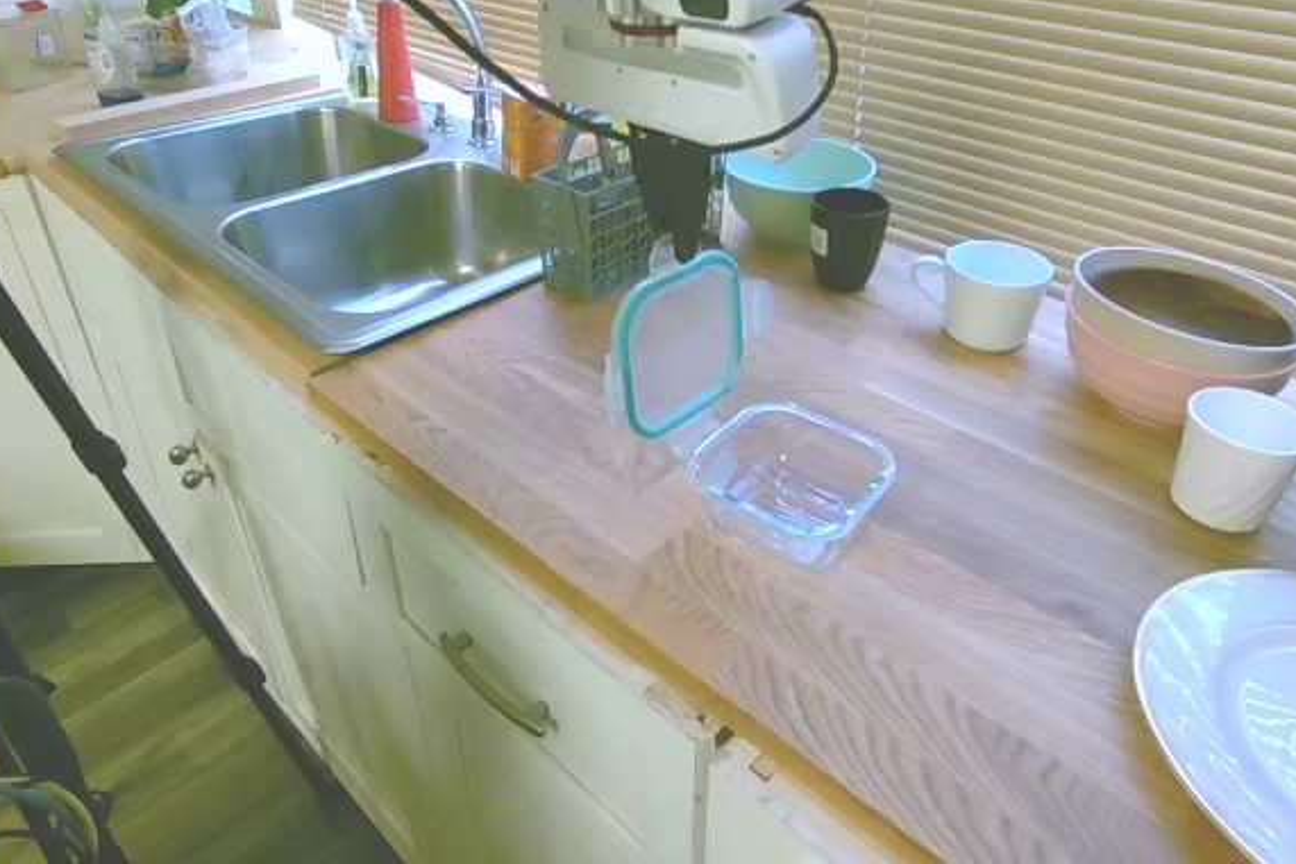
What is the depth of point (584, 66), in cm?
56.7
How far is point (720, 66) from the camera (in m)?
0.49
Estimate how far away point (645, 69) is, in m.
0.53
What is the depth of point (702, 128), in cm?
52.3
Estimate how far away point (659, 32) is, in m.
0.50
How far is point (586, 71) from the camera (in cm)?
56.7
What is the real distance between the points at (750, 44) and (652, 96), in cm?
9.2
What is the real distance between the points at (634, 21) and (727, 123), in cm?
7.7
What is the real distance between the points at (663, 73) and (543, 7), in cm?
10.2
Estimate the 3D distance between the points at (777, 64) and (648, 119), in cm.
11.1
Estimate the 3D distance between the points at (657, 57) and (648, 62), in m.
0.007
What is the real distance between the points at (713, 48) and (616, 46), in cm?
8.0
